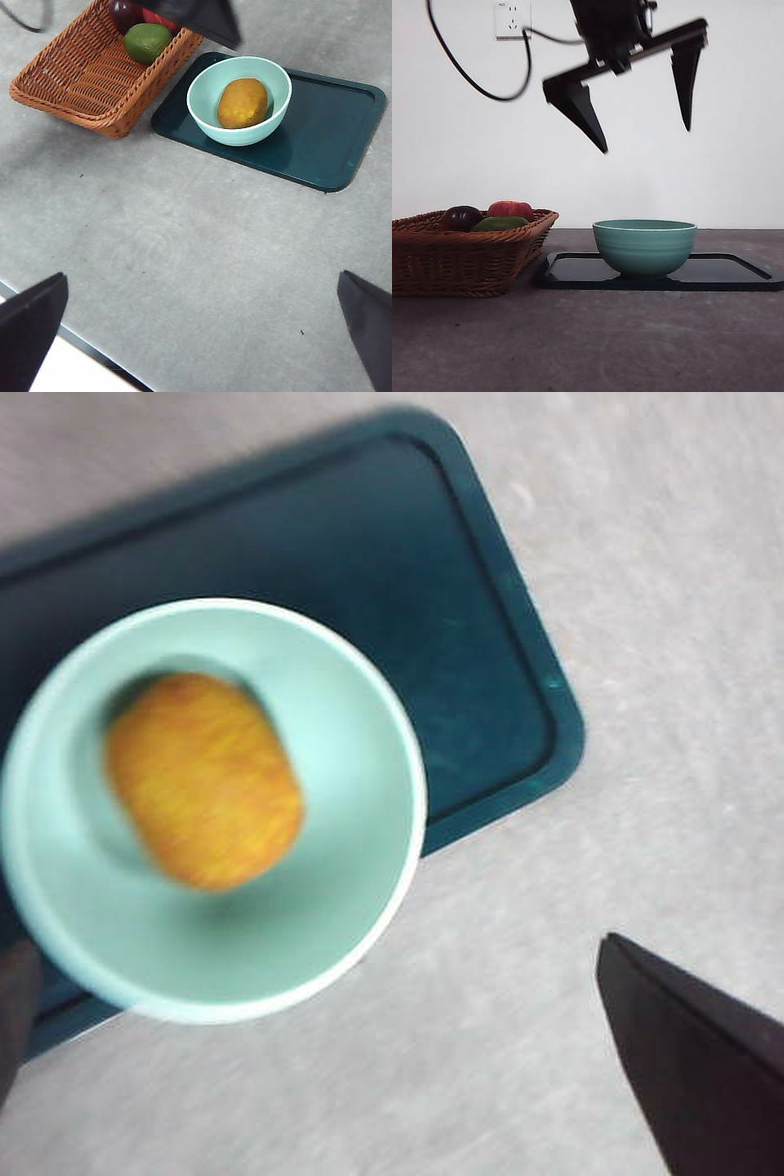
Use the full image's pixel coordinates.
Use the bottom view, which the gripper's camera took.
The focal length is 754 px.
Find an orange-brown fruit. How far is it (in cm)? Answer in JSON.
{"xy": [205, 803], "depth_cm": 22.7}
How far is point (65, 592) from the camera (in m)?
0.272
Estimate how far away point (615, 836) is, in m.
0.310
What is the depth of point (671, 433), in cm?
33.0
